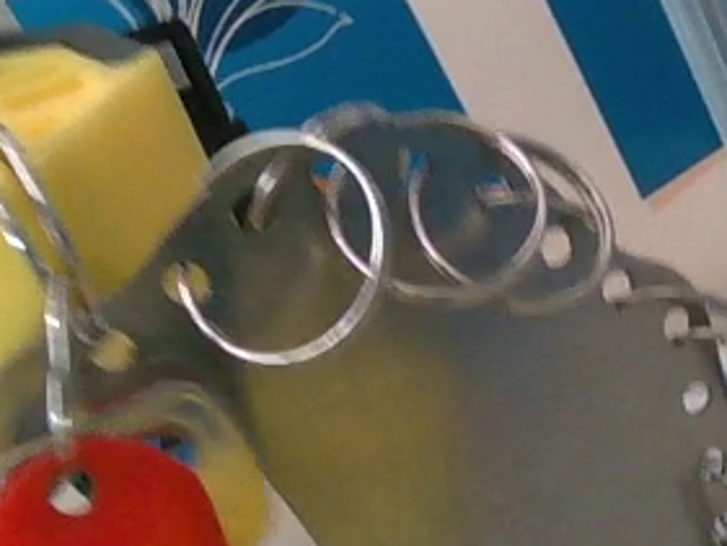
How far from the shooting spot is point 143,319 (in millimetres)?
111

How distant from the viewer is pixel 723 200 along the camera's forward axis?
0.92m

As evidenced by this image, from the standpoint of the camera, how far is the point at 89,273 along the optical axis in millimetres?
104

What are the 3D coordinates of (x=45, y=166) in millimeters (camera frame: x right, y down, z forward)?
(-31, -10, 105)

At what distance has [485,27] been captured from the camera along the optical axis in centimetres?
83.8

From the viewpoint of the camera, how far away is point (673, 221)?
2.969ft

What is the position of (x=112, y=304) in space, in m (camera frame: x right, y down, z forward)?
(-0.025, 0.003, 0.107)

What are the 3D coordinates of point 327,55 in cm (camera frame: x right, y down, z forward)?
(-2.6, -16.7, 80.6)

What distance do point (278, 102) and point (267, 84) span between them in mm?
15

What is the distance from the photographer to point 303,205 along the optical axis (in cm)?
11.5

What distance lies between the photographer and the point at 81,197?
10.7 cm

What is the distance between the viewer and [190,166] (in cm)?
12.8

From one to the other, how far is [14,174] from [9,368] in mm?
19

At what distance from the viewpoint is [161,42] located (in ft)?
0.64
